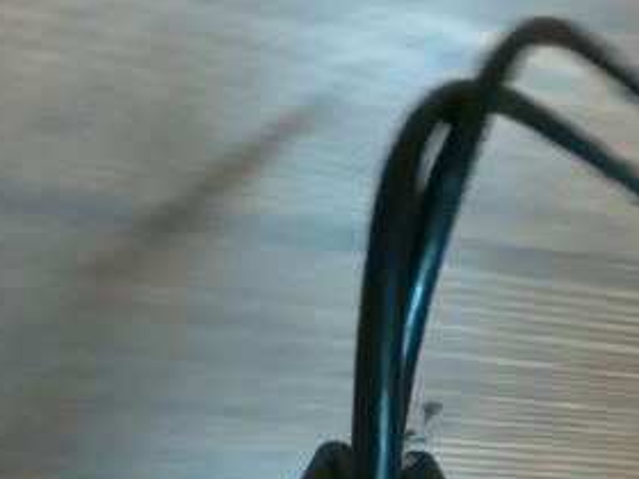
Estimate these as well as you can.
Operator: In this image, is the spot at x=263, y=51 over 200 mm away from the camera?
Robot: yes
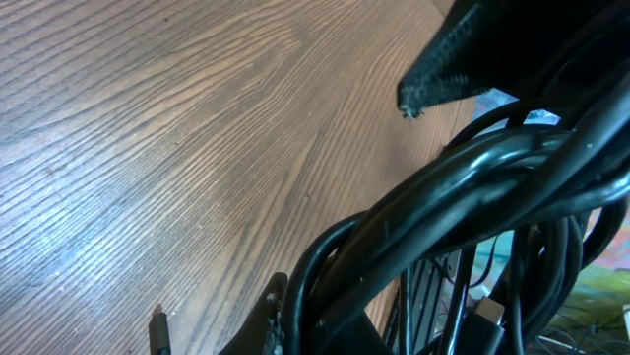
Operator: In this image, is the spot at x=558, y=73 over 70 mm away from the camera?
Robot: yes
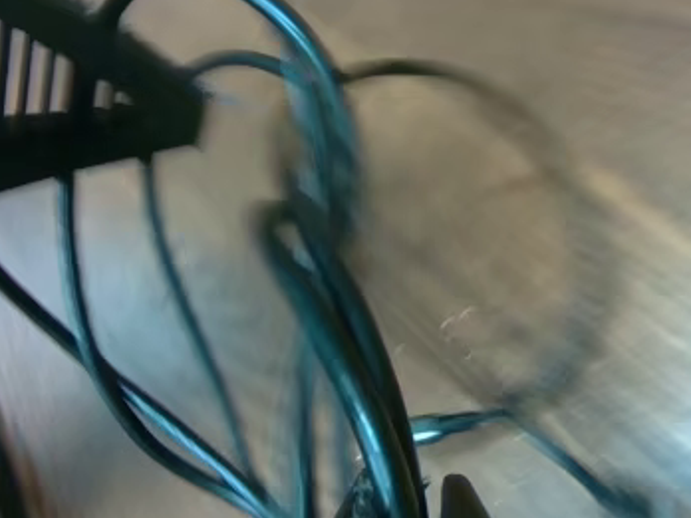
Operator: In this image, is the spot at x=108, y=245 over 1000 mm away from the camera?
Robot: no
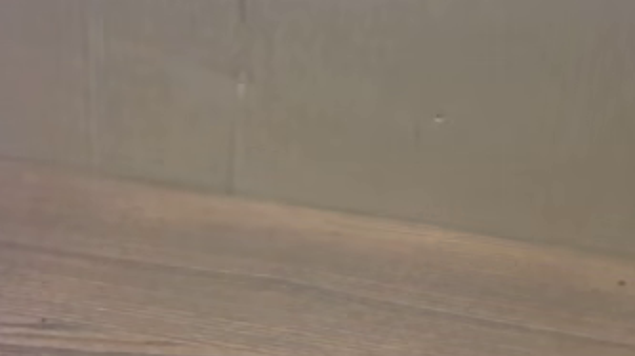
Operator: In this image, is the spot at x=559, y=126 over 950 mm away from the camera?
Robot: no
